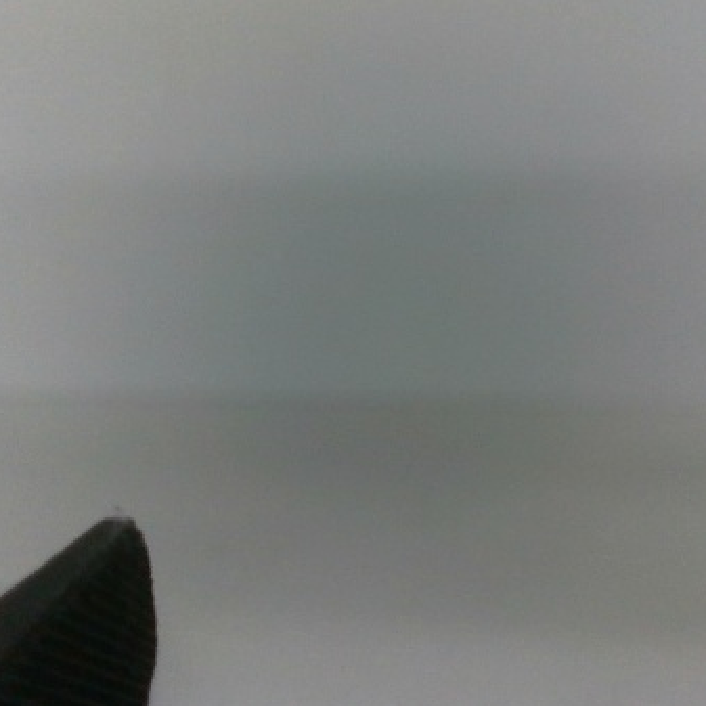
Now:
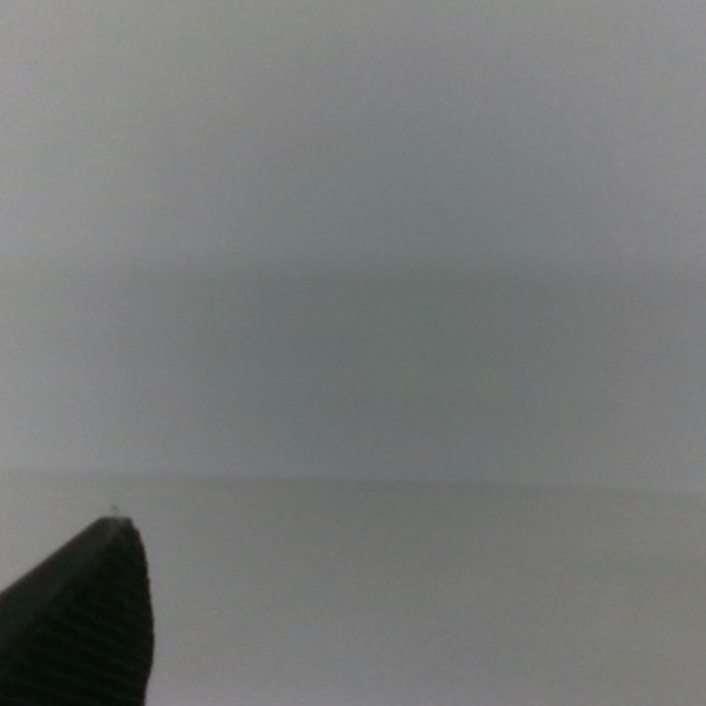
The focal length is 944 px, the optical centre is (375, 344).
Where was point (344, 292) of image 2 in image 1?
[365, 195]
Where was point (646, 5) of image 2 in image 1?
out of view
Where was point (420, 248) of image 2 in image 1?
[442, 146]
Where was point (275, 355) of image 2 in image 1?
[297, 263]
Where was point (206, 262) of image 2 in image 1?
[221, 169]
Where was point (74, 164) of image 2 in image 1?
[78, 70]
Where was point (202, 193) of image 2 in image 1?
[212, 96]
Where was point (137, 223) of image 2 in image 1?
[147, 130]
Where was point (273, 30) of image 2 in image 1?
out of view
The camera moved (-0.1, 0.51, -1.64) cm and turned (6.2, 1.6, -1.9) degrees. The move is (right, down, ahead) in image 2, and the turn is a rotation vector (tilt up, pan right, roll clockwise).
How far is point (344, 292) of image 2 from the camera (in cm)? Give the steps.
Same point in image 1: (365, 195)
Lens distortion: small
Without the rotation = (365, 195) rotated by (-6.2, -1.6, 1.9) degrees = (342, 298)
Parallax in y = 298 − 292 = 6 px, too small to triangulate
Depth by eye ≈ 61.8 cm
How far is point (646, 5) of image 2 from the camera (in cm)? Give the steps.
Same point in image 1: out of view, so can't triangulate
Depth by eye ≈ 53.1 cm
